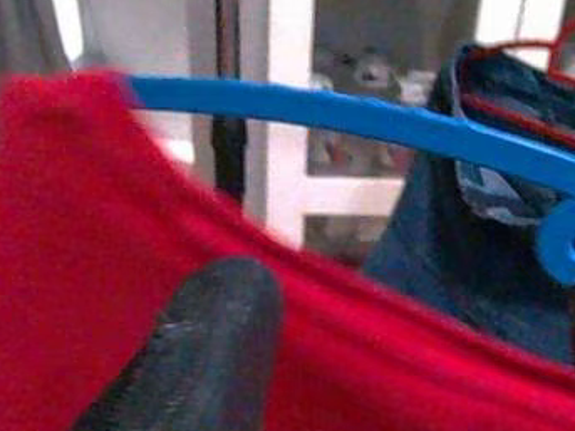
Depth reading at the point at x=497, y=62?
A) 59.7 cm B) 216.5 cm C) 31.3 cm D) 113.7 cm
A
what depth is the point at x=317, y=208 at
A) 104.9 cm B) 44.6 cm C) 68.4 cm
A
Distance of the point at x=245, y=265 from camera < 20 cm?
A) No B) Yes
B
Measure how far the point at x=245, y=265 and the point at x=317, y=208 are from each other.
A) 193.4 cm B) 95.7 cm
B
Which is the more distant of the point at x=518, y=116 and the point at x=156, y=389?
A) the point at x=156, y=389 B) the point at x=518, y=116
B
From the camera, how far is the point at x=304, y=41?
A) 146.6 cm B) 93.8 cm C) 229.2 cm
B
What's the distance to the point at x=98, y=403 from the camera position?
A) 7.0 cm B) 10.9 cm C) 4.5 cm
A
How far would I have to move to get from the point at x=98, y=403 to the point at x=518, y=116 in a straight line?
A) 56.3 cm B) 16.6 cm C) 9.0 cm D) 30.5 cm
A
